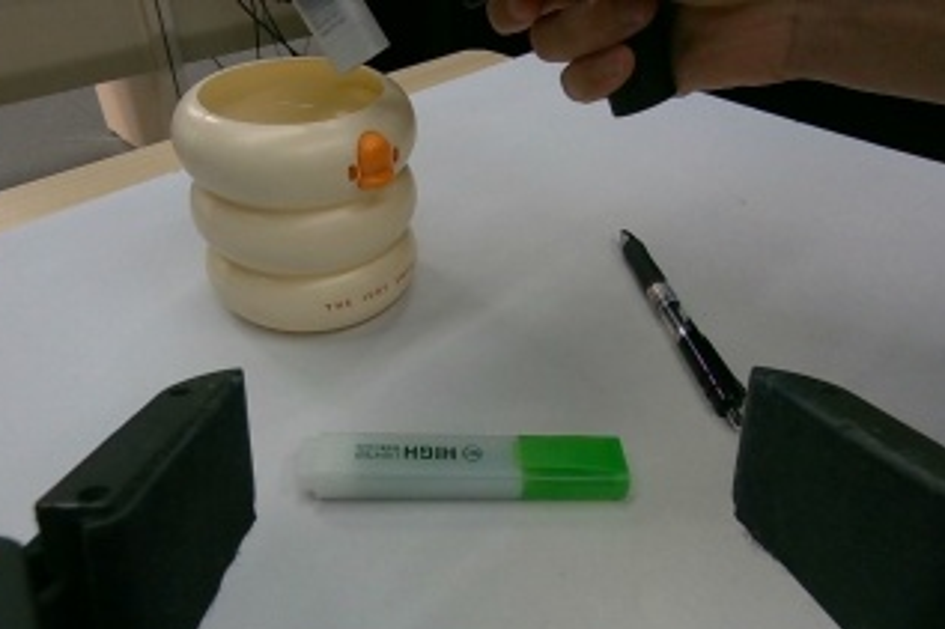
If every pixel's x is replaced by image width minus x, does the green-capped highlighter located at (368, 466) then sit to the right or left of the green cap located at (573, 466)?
right
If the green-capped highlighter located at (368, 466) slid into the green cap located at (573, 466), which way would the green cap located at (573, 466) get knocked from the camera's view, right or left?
right
